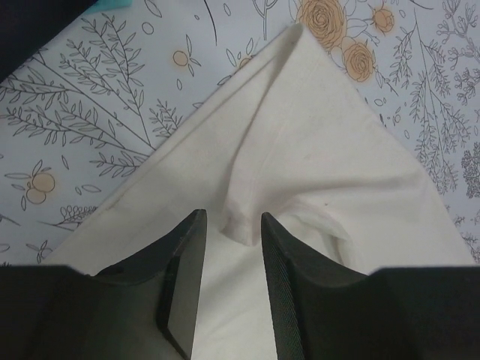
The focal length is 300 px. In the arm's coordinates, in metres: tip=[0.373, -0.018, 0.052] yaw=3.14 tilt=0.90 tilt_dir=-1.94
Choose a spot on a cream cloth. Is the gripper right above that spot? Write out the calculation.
Cream cloth: pixel (287, 142)
Going straight down, the gripper lands at: (210, 209)
Error right in the picture ~ 0.050 m
Error up in the picture ~ 0.042 m
Picture right, in the arm's axes = (cos(yaw), sin(yaw)) = (cos(3.14), sin(3.14)) = (-1.000, 0.002)
Picture up, in the arm's axes = (-sin(yaw), cos(yaw)) = (-0.002, -1.000)
Move = error right * picture right + error up * picture up = 0.050 * (-1.000, 0.002) + 0.042 * (-0.002, -1.000) = (-0.050, -0.042) m
New position = tip + move = (0.373, -0.018) + (-0.050, -0.042) = (0.323, -0.060) m
Length of the move = sqrt((-0.050)**2 + (-0.042)**2) = 0.065 m
Lined up (within 0.02 m)? 0.065 >= 0.02, so no
